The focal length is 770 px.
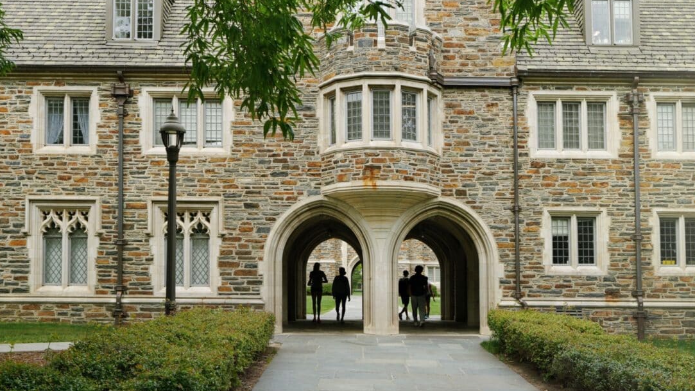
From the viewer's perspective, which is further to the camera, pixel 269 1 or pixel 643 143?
pixel 643 143

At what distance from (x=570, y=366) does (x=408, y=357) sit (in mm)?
3939

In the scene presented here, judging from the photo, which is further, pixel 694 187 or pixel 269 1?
pixel 694 187

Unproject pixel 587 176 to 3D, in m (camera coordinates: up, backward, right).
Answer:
(0.41, -16.66, 5.24)

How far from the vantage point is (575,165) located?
54.8ft

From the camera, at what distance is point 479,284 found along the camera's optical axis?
18311 mm

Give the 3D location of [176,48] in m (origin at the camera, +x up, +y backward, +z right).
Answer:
(3.29, -17.20, -3.81)

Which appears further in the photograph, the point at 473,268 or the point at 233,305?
the point at 473,268

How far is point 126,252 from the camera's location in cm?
1651

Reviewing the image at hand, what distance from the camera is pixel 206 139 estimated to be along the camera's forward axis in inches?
669

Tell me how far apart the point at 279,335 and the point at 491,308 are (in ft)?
14.9

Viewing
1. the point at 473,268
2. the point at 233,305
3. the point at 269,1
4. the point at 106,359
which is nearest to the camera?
the point at 106,359

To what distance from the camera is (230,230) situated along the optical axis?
16550 millimetres

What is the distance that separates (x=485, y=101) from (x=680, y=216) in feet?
16.3

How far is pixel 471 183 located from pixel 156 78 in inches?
285

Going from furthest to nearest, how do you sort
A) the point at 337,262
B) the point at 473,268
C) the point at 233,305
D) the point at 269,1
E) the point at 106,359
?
the point at 337,262, the point at 473,268, the point at 233,305, the point at 269,1, the point at 106,359

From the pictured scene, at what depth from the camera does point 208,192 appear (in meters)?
16.6

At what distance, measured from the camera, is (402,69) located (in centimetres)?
1593

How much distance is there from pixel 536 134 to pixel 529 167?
2.51ft

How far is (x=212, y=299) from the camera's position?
53.8 ft

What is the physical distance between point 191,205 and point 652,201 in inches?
395

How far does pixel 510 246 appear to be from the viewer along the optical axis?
1647 cm

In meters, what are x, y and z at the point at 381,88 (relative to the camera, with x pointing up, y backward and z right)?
(2.24, -15.99, 0.71)
